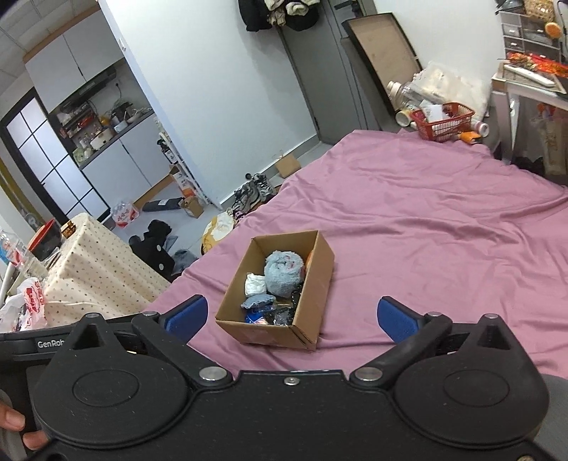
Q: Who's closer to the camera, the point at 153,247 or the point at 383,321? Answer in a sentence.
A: Looking at the point at 153,247 and the point at 383,321, what sits nearer the lens is the point at 383,321.
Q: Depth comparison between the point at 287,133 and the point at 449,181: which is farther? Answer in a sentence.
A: Comparing the point at 449,181 and the point at 287,133, the more distant object is the point at 287,133.
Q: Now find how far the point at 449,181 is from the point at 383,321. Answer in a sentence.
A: Between the point at 383,321 and the point at 449,181, the distance is 565mm.
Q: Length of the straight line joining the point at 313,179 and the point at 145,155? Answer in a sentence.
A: The segment joining the point at 313,179 and the point at 145,155 has a length of 2143mm.
